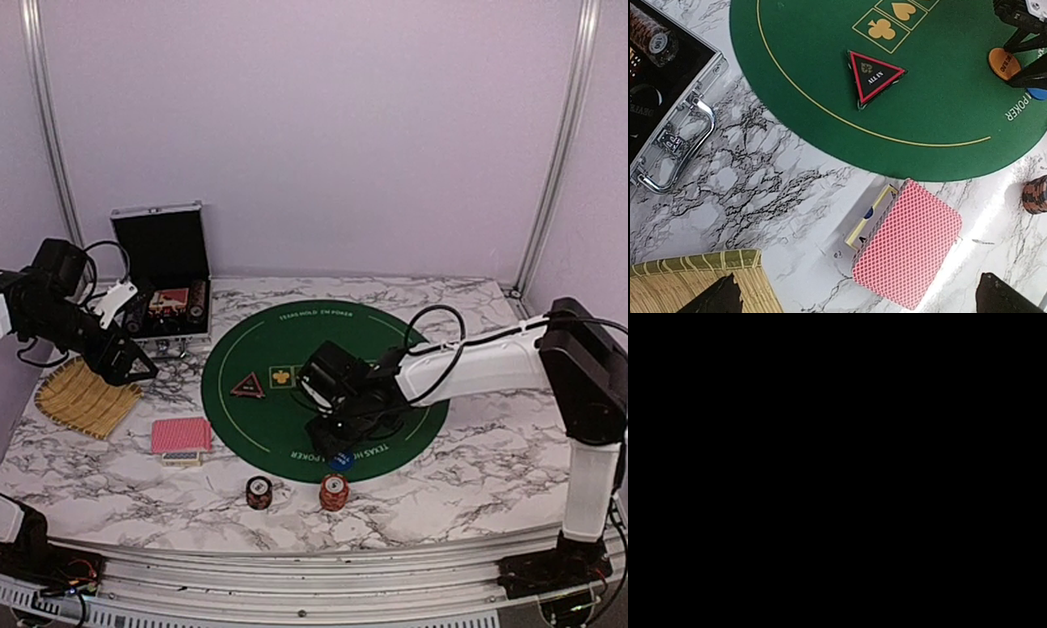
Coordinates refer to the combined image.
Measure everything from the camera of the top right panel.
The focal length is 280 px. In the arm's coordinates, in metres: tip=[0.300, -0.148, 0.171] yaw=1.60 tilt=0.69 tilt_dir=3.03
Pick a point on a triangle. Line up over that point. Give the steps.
Triangle: pixel (873, 74)
Spot straight below the gripper: (838, 248)
Gap right in the image: about 0.035 m
Gap up in the image: about 0.170 m
Image right, in the arm's axes = (cos(yaw), sin(yaw)) = (cos(1.60), sin(1.60)) = (-0.029, 1.000)
Image up, in the arm's axes = (-sin(yaw), cos(yaw)) = (-1.000, -0.029)
Move = gap right * image right + gap up * image up = 0.035 * (-0.029, 1.000) + 0.170 * (-1.000, -0.029) = (-0.171, 0.030) m
Goal = tip + move = (0.300, -0.148) + (-0.171, 0.030) = (0.129, -0.118) m
Length of the move = sqrt((-0.171)^2 + 0.030^2) = 0.174 m
Lined up to begin with (within 0.02 m)? 0.174 >= 0.02, so no
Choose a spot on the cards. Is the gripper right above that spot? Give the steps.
Cards: pixel (908, 243)
Spot straight below the gripper: (838, 248)
Gap right in the image: about 0.056 m
Gap up in the image: about 0.006 m
Image right, in the arm's axes = (cos(yaw), sin(yaw)) = (cos(1.60), sin(1.60)) = (-0.029, 1.000)
Image up, in the arm's axes = (-sin(yaw), cos(yaw)) = (-1.000, -0.029)
Move = gap right * image right + gap up * image up = 0.056 * (-0.029, 1.000) + 0.006 * (-1.000, -0.029) = (-0.008, 0.056) m
Goal = tip + move = (0.300, -0.148) + (-0.008, 0.056) = (0.292, -0.092) m
Length of the move = sqrt((-0.008)^2 + 0.056^2) = 0.057 m
Lined up (within 0.02 m)? 0.057 >= 0.02, so no
